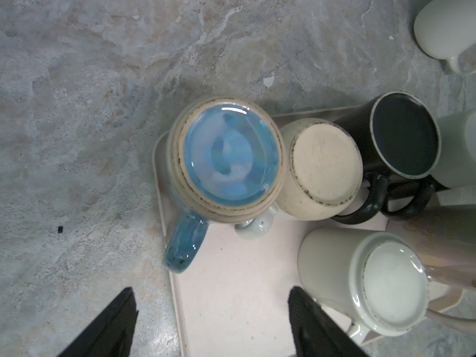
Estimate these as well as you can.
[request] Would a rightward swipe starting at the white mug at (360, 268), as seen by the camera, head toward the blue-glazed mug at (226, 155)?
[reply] no
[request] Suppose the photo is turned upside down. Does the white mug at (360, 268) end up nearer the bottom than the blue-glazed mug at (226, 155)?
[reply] no
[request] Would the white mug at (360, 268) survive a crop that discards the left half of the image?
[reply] yes
